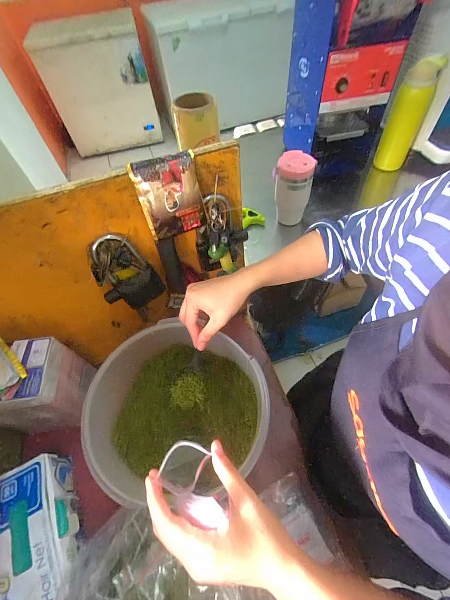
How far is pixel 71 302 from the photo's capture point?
519 mm

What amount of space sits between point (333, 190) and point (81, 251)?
83.9 centimetres

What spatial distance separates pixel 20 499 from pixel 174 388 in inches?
13.51

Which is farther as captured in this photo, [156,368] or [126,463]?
[156,368]

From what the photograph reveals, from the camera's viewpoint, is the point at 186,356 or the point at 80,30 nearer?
the point at 186,356

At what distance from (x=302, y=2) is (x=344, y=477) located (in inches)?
41.56

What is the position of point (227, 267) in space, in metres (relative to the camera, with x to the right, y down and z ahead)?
(0.005, -0.055, 0.492)

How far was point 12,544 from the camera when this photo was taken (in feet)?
1.436

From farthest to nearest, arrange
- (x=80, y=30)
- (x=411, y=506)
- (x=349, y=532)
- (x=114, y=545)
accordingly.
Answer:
1. (x=80, y=30)
2. (x=349, y=532)
3. (x=114, y=545)
4. (x=411, y=506)

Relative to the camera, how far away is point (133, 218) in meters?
0.424

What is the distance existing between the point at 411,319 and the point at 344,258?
18.8 centimetres

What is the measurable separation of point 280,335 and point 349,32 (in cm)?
103.6

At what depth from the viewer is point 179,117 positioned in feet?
1.942

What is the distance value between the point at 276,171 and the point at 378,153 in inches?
16.14

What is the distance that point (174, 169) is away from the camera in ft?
1.254

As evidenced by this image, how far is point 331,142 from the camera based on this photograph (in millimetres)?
826

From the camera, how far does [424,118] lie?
2.644 ft

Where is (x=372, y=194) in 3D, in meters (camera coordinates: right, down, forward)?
(0.509, -0.362, 0.987)

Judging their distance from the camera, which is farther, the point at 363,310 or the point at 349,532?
the point at 363,310

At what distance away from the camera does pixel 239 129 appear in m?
1.091

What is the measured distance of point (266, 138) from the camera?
3.646 ft

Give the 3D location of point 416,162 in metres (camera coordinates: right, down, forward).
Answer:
(0.604, -0.434, 0.903)

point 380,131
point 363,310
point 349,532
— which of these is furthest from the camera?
point 363,310
